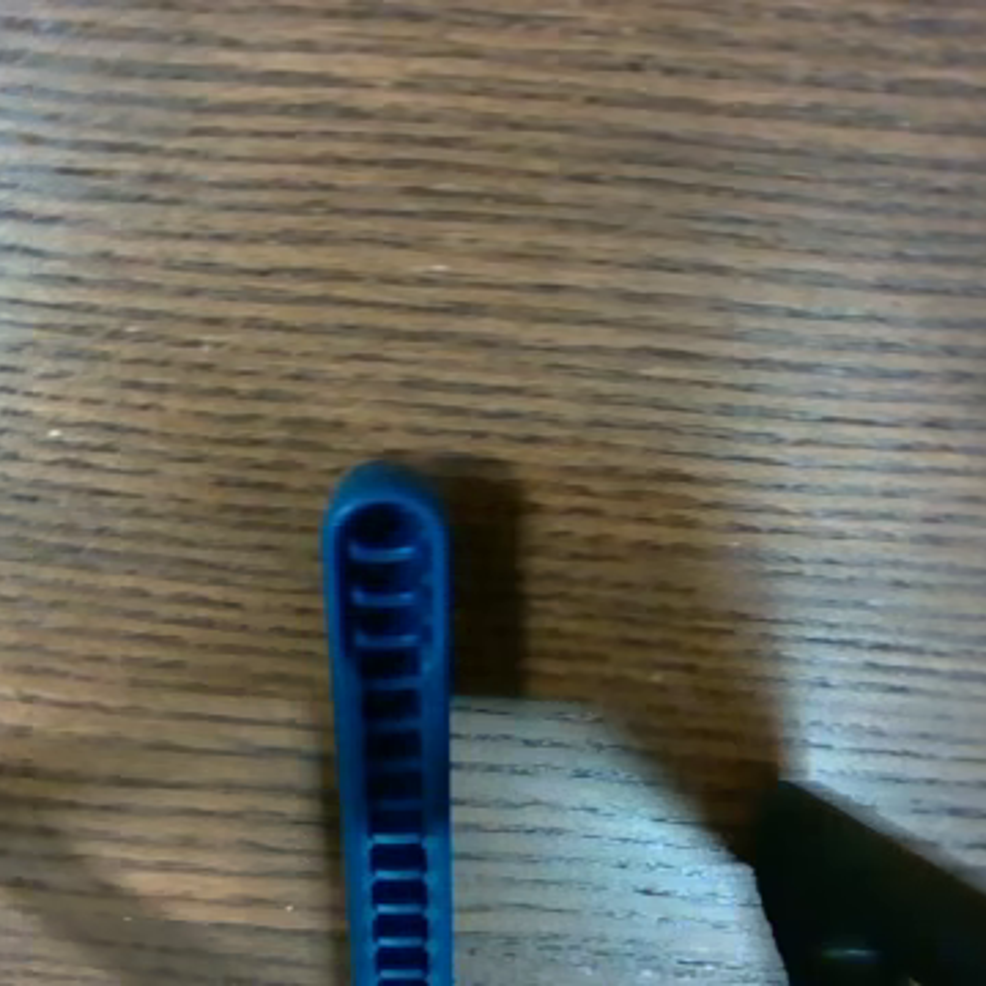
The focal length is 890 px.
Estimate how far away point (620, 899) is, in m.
0.099
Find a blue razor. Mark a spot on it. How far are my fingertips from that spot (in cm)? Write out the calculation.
Where the fingertips would meet: at (373, 816), depth ~ 9.5 cm
Blue razor: at (390, 645), depth ~ 7.7 cm
Ahead = object depth - fingertip depth = 7.7 - 9.5 = -1.8 cm
Right of the fingertips ~ 0.2 cm
Down from the fingertips ~ -2.1 cm
Straight-line distance = sqrt(ahead**2 + right**2 + down**2) = sqrt((-1.8)**2 + 0.2**2 + (-2.1)**2) = 2.8 cm
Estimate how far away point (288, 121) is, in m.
0.073
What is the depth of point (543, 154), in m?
0.074
